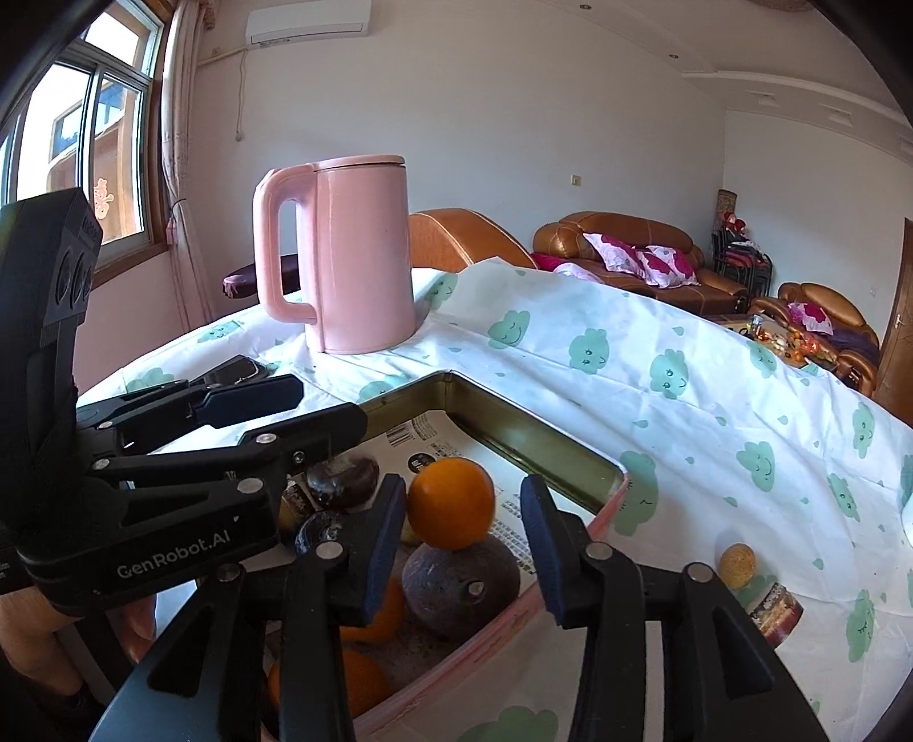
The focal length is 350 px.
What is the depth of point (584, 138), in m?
2.211
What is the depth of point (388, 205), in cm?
31.7
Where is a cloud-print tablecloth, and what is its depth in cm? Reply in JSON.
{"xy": [685, 400], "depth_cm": 29.7}
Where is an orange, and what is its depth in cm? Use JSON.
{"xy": [451, 503], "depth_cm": 10.7}
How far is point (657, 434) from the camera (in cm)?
25.6
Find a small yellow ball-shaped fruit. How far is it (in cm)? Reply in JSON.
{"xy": [738, 565], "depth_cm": 13.2}
